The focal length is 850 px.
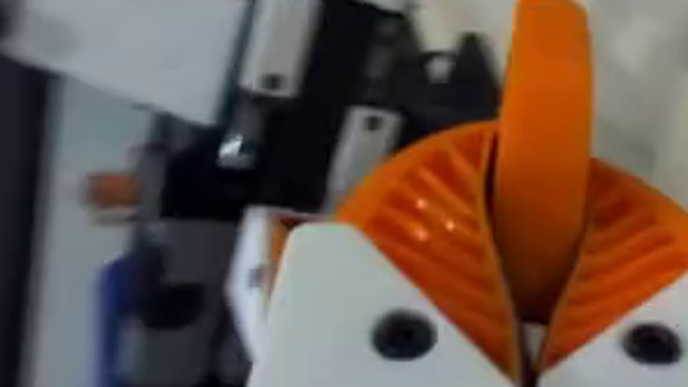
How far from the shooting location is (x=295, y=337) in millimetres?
147

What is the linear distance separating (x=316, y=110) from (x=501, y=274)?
188 millimetres

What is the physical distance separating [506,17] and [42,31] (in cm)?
30.9

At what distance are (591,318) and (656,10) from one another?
0.299 metres

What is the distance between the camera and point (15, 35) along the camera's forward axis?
1.182 feet

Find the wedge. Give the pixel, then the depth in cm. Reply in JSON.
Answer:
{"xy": [547, 130], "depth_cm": 16.8}

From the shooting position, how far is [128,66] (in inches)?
14.12

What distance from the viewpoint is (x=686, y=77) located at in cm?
37.6

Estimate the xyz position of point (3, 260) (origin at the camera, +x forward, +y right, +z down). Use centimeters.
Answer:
(199.3, -70.9, 13.6)

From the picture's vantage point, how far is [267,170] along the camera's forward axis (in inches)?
13.80

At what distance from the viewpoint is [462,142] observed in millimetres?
180

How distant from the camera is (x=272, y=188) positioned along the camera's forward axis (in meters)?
0.354

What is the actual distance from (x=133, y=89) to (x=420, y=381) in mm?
252

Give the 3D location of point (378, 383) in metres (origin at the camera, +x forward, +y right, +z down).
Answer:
(0.139, 0.006, 0.030)

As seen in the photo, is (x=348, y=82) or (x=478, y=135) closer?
(x=478, y=135)

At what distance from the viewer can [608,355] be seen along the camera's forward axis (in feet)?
0.458

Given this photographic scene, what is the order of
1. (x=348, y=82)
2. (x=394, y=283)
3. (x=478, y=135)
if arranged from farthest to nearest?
(x=348, y=82)
(x=478, y=135)
(x=394, y=283)
